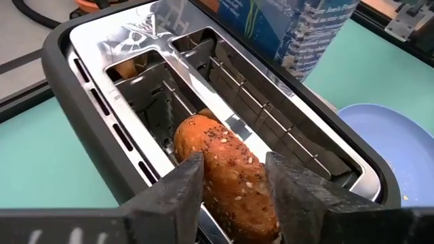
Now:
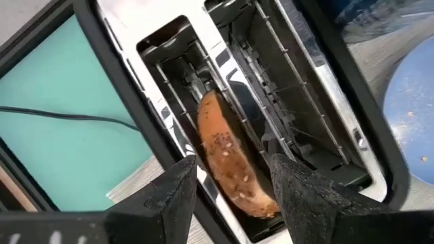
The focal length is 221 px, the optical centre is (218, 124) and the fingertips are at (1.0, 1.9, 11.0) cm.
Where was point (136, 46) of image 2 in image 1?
[106, 70]
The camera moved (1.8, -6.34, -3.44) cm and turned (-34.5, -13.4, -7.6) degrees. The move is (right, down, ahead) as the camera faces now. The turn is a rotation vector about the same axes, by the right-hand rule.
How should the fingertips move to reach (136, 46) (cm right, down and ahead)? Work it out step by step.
Same point in image 1: (106, 70)
Lens distortion: small
With the camera's turn undone = (106, 70) rotated by (34.5, 13.4, 7.6) degrees = (153, -124)
Shift in y = -124 − 46 = -170 px
Pixels from centre = -124 − 124 = -248 px
Depth = (focal length × move down − pixels from centre × move ahead) ÷ shift = (221 × (-6.34) − (-248) × (-3.44)) ÷ (-170) = (-1401.14 − 853.12) ÷ (-170) = -2254.26 ÷ (-170) = 13.3 cm
Right of the camera = (x − centre x) × depth ÷ focal length = (136 − 218) × 13.3 ÷ 221 = -4.9 cm
Down from the camera = (y − centre y) × depth ÷ focal length = (46 − 124) × 13.3 ÷ 221 = -4.7 cm
From the fingertips = (right, down, depth) − fingertips = (-4.9, -4.7, 13.3) − (1.0, 1.9, 11.0) = (-5.9, -6.6, 2.3) cm
Between the fingers? no
